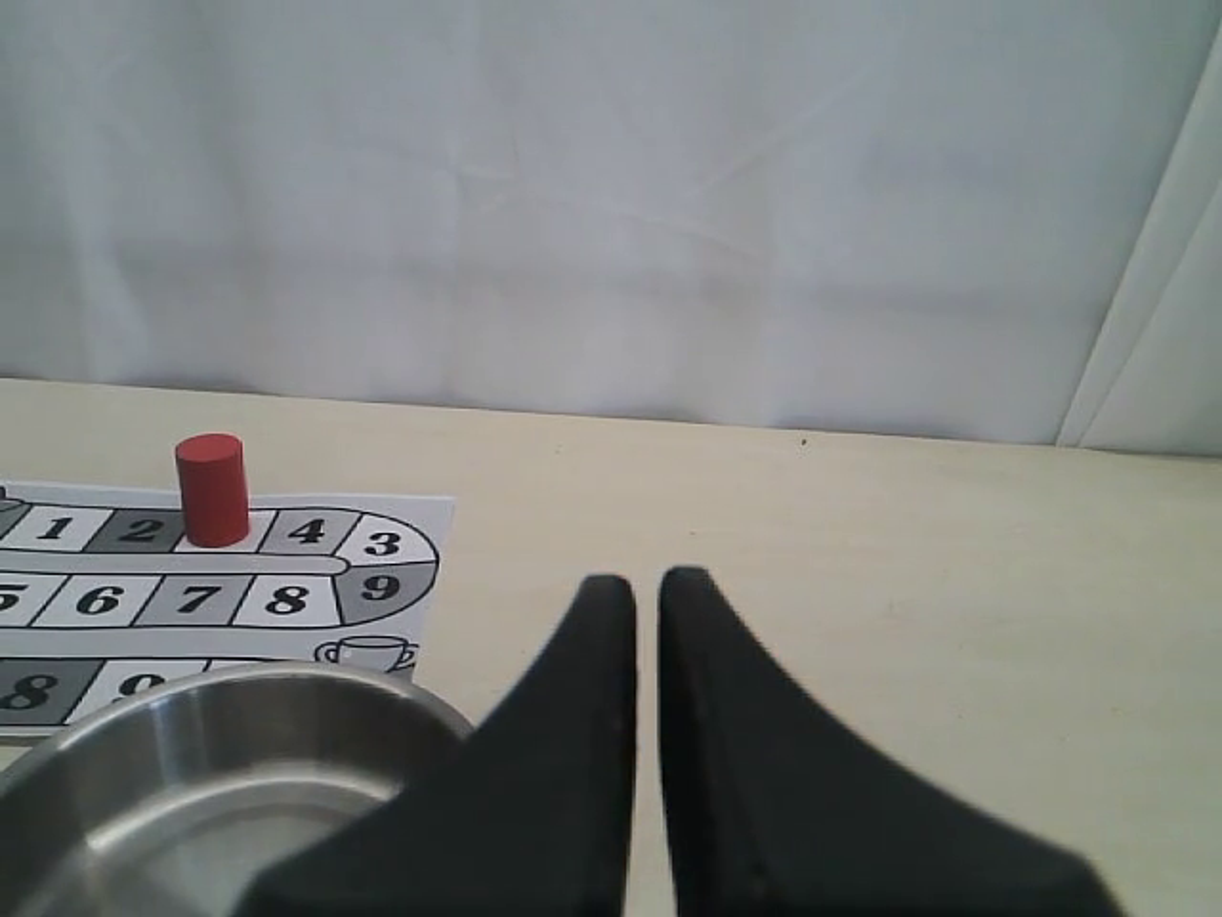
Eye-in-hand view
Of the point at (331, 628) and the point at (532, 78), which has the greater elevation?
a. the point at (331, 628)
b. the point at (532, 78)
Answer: b. the point at (532, 78)
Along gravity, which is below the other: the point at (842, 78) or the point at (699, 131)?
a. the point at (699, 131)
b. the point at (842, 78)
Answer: a. the point at (699, 131)
